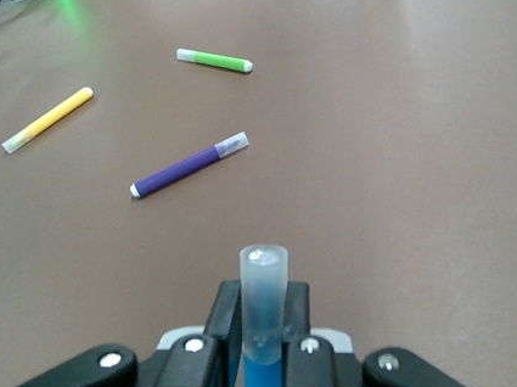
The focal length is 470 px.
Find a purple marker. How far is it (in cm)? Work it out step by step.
Pixel: (202, 158)
Edges: (131, 193), (246, 138)
Span in pixels = √((246 − 131)² + (193 − 138)²) = 127 px
Physical span ≈ 13.1 cm
Depth = focal length × physical span / span in pixels = 470 × 13.1 / 127 = 48.5 cm
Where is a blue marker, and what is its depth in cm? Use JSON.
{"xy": [262, 262], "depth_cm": 14.2}
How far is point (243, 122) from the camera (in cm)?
54.3
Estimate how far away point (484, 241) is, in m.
0.37
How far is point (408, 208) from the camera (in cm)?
40.9
